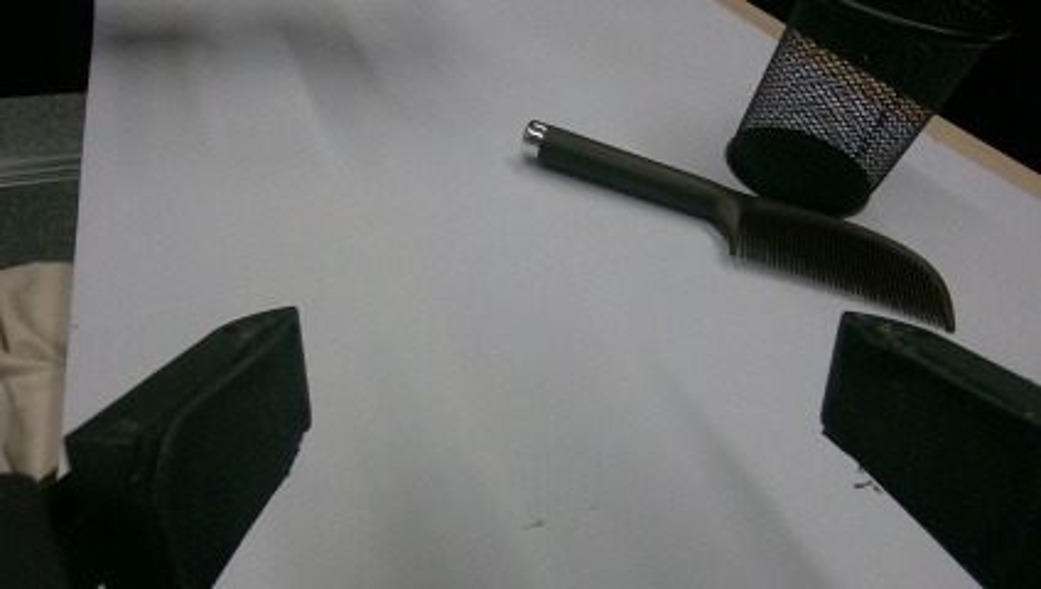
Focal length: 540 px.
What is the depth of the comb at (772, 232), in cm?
25.6
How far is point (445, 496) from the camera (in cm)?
16.1
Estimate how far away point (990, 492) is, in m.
0.07
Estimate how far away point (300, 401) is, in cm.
8.1
